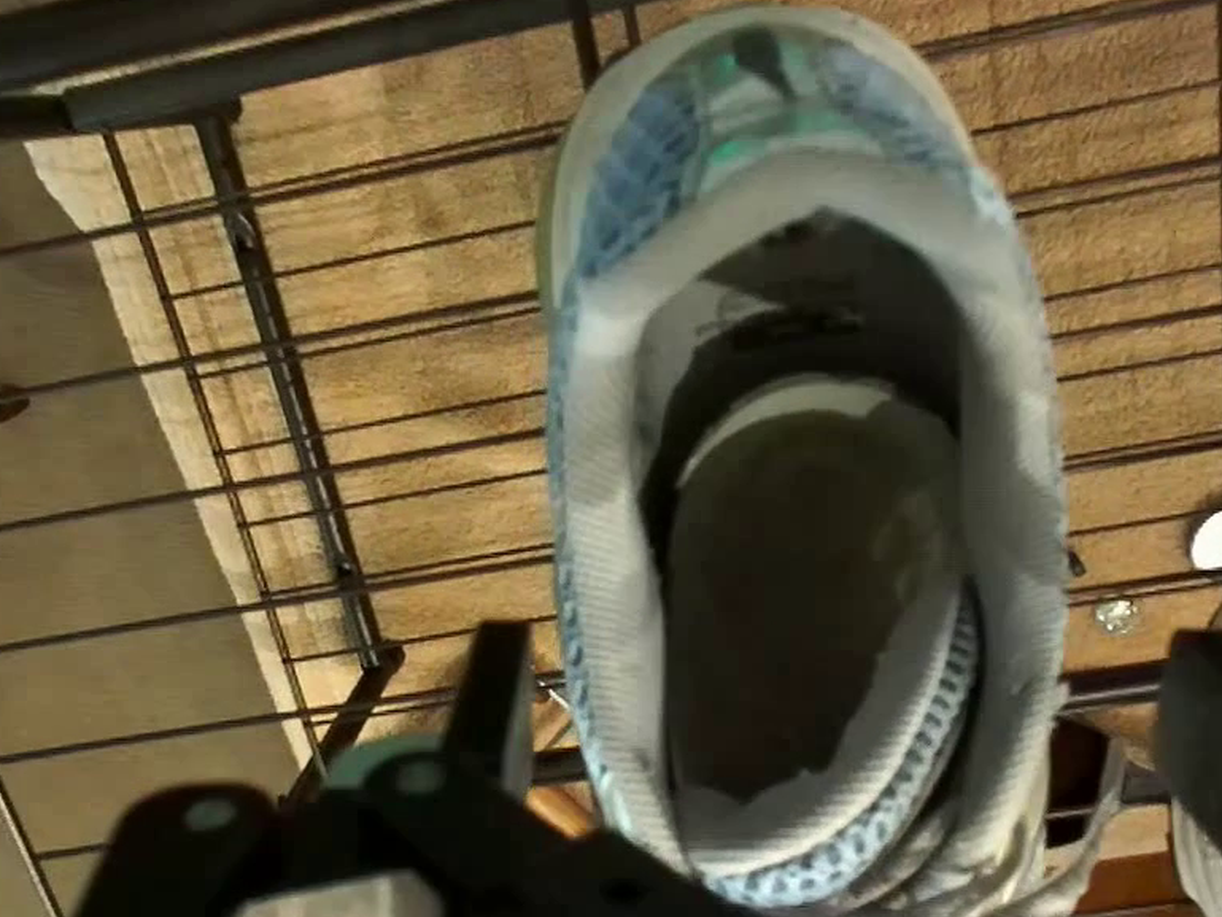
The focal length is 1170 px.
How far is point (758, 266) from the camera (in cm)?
20.5
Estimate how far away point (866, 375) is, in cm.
20.8
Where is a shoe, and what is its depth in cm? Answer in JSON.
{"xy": [806, 466], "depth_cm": 20.6}
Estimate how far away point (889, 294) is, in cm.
20.4
